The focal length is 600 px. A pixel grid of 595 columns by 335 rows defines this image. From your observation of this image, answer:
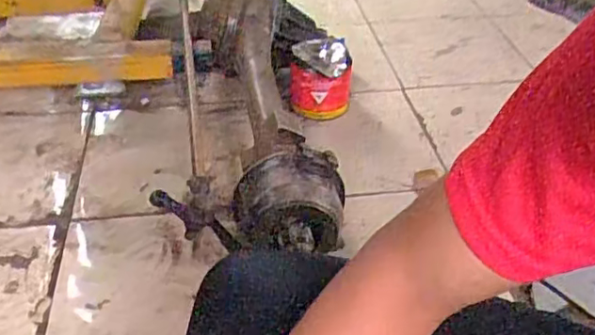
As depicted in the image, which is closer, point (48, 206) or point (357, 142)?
point (48, 206)

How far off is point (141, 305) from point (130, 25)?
34.63 inches

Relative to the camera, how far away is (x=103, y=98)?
1.515 metres

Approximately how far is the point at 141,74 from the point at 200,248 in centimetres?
50.0

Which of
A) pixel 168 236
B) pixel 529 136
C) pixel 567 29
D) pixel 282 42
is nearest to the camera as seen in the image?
pixel 529 136

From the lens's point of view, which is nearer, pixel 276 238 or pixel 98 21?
pixel 276 238

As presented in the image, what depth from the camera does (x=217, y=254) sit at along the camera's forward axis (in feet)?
3.832

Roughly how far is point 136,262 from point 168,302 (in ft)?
0.390

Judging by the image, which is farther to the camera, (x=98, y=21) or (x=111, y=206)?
(x=98, y=21)

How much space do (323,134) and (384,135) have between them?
181 mm

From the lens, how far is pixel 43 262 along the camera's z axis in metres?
1.115

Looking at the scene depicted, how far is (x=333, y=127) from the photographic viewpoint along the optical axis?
1455 mm

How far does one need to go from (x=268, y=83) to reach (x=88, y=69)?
0.435m

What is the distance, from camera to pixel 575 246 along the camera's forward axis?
314 mm

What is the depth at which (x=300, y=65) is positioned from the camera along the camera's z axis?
1.380 metres

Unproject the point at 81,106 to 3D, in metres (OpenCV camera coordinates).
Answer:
(-0.548, -0.154, 1.519)

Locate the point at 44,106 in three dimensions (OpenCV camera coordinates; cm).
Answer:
(-62.0, -14.9, 146.9)

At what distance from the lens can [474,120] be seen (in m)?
1.483

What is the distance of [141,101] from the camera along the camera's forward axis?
155.9 cm

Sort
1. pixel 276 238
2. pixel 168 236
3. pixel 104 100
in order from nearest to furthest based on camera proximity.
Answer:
1. pixel 276 238
2. pixel 168 236
3. pixel 104 100

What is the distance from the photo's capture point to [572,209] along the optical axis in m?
0.308

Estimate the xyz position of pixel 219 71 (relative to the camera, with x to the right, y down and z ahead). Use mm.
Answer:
(-182, -227, 1407)

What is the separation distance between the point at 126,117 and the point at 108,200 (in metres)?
0.413
